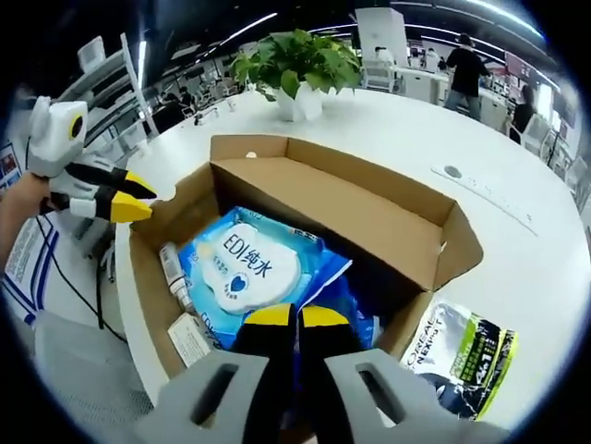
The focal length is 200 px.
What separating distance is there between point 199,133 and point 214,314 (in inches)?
32.68

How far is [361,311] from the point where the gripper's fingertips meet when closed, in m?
0.04

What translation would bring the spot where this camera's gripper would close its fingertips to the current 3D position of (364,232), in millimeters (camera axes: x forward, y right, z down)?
(11, 40, -45)

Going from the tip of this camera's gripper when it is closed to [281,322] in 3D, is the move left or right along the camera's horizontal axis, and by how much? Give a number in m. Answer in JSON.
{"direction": "left", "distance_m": 0.019}

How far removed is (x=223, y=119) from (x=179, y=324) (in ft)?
2.95

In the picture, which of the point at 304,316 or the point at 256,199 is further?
the point at 256,199

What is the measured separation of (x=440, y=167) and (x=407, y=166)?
3.10 inches

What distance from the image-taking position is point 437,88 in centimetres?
189.8

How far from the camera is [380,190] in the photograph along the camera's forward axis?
245 mm

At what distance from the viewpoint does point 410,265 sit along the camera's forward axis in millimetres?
109

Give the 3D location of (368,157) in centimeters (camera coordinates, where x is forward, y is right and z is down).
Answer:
(34.7, 14.2, -11.8)

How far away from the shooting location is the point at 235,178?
210mm

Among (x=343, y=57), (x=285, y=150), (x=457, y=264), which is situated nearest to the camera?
(x=457, y=264)

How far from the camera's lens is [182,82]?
415.5cm

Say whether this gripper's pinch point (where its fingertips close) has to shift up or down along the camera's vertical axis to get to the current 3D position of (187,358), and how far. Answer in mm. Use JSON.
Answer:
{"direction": "down", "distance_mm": 49}

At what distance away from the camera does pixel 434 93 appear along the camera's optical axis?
6.264 feet

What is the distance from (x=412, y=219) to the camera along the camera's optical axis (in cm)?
19.4

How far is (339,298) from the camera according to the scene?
124mm

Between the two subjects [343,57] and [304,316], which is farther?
[343,57]

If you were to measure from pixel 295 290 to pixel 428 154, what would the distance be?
0.40 metres

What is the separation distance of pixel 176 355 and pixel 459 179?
46.5 centimetres

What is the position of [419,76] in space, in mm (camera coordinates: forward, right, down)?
(1728, 1710, -1965)

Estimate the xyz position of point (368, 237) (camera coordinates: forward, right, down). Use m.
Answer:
(0.133, 0.053, 0.013)

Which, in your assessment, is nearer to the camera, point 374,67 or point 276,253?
point 276,253

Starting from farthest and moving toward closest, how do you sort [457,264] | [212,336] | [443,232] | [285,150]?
[285,150] > [443,232] > [212,336] > [457,264]

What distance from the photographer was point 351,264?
0.13 meters

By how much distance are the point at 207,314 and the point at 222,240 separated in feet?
0.25
